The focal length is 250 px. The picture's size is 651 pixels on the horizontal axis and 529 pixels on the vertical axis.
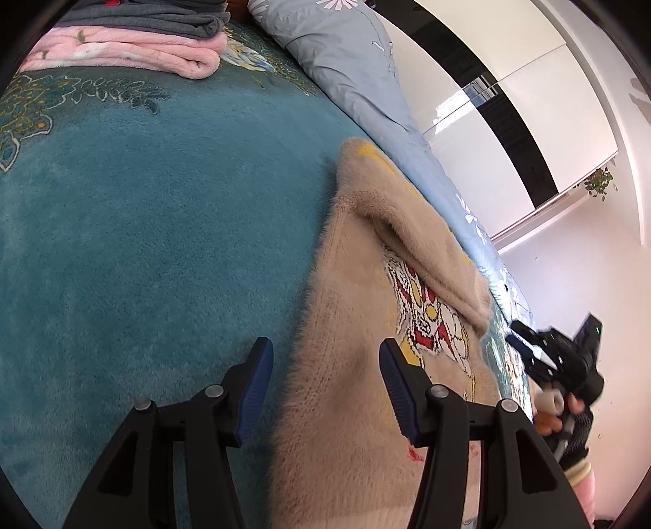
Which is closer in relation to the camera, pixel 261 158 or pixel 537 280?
pixel 261 158

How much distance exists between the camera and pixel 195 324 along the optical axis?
0.337ft

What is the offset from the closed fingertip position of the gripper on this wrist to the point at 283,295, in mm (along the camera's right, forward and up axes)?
(-25, 17, 25)

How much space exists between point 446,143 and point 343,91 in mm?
1313

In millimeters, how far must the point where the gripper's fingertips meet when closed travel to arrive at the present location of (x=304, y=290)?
44

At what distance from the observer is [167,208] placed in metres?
0.12

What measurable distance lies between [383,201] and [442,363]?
16.4cm

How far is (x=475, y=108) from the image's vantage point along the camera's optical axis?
1.19 metres

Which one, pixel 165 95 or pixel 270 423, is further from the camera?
pixel 165 95

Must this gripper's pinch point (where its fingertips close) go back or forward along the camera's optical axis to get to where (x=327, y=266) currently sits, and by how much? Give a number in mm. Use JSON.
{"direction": "forward", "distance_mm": 36}

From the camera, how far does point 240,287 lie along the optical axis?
0.426ft

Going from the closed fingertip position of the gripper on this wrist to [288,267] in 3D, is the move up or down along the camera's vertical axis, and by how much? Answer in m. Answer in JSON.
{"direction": "up", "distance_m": 0.042}

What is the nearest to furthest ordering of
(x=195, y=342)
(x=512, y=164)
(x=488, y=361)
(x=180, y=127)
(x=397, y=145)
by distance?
(x=195, y=342) → (x=180, y=127) → (x=488, y=361) → (x=397, y=145) → (x=512, y=164)

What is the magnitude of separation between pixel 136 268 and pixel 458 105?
192.6 cm

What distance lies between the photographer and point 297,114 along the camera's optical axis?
0.32 m

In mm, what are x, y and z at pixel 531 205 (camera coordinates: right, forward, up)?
(1653, 1422, 588)

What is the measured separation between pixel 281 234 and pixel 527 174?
4.36 m

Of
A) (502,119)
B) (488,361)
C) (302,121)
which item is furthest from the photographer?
(502,119)

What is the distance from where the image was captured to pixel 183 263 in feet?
0.36

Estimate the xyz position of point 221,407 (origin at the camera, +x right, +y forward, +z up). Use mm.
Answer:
(-33, 67, -41)

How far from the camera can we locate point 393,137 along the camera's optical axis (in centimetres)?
57.3

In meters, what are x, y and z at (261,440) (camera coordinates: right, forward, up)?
(-0.029, 0.095, -0.075)

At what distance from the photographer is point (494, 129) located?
8.322 feet

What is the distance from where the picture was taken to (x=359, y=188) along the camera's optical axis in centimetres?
21.6

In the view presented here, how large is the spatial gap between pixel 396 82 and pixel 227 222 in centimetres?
86.1

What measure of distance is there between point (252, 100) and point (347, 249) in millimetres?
242

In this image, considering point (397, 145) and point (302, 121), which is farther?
point (397, 145)
